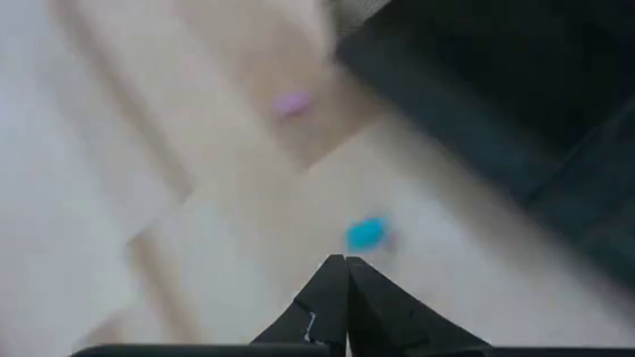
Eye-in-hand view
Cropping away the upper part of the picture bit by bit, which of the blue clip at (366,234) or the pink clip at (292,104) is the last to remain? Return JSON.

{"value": "the blue clip"}

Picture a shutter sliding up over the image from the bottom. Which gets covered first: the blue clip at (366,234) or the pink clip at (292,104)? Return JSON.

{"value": "the blue clip"}

